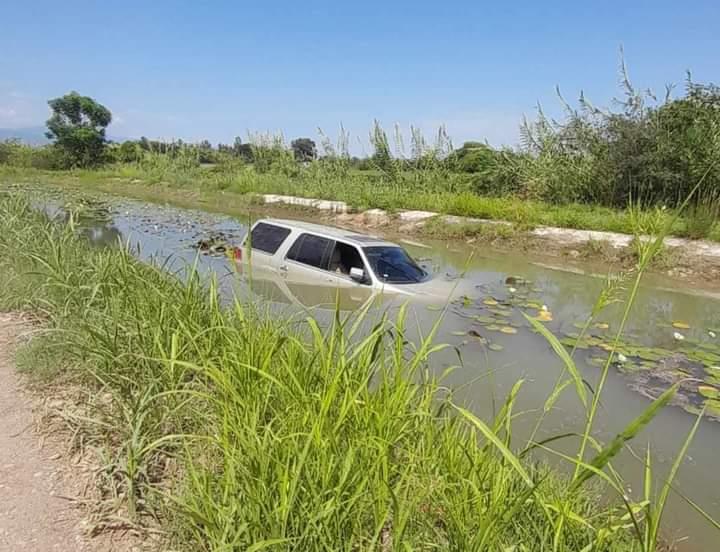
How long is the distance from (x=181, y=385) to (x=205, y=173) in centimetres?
2885

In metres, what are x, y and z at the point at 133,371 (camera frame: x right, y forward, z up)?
(-1.43, 3.23, -0.60)

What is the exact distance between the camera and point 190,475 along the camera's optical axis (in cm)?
231

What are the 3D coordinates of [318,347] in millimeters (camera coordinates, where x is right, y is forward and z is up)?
(-210, 2590, -362)

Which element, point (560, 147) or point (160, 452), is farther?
point (560, 147)

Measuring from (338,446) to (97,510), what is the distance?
1128 mm

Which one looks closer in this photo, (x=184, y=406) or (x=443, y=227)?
(x=184, y=406)

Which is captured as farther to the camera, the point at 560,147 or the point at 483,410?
the point at 560,147

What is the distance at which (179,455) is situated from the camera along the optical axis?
262 cm

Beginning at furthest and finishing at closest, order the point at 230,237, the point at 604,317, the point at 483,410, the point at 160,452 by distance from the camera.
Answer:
the point at 230,237
the point at 604,317
the point at 483,410
the point at 160,452

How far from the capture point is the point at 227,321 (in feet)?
12.3

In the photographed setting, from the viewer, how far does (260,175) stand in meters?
26.6

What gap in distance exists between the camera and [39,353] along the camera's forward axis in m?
3.69

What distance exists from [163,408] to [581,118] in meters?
17.3

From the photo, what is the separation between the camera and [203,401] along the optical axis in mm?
3117

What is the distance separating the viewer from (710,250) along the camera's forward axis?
11.1 meters

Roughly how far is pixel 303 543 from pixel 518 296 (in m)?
7.02

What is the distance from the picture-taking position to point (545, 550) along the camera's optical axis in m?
2.05

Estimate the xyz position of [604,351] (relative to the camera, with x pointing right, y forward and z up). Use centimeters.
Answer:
(282, 589, -87)

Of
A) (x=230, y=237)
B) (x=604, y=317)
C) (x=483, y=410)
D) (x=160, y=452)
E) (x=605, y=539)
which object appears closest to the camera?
(x=605, y=539)

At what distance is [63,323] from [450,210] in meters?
14.4

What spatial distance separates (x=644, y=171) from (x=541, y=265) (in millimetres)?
5344

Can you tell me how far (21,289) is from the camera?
5227 mm
